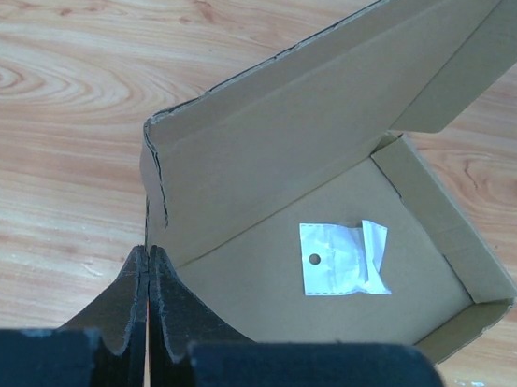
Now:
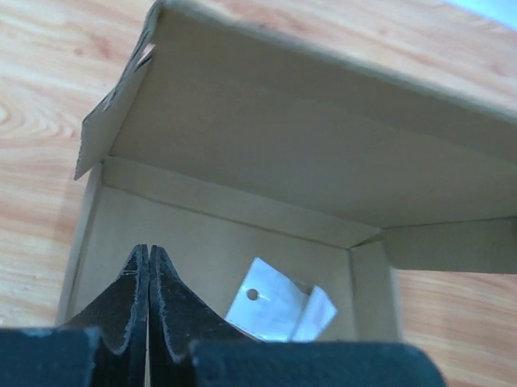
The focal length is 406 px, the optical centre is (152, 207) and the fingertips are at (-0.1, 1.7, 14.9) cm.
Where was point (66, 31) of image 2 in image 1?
[171, 0]
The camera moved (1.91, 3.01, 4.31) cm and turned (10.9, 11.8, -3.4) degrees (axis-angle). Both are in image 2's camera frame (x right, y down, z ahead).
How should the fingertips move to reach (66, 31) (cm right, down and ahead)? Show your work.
Match in image 1: (171, 0)
Lens distortion: small
With the camera's turn undone = (171, 0) rotated by (-10.9, -11.8, 3.4) degrees = (98, 88)
Shift in y = 88 - 31 = 57 px
Pixels from centre = 88 - 207 = -119 px
Depth = (focal length × move down - pixels from centre × move ahead) / shift = (406 × 3.01 - (-119) × 4.31) / 57 = (1222.06 - (-512.89)) / 57 = 1734.95 / 57 = 30.4 cm
Right of the camera = (x - centre x) × depth / focal length = (66 - 152) × 30.4 / 406 = -6.4 cm
Down from the camera = (y - centre y) × depth / focal length = (31 - 207) × 30.4 / 406 = -13.2 cm
From the fingertips = (right, down, depth) - fingertips = (-6.4, -13.2, 30.4) - (-0.1, 1.7, 14.9) = (-6.3, -14.9, 15.5) cm
Is that point where the fingertips would close? no
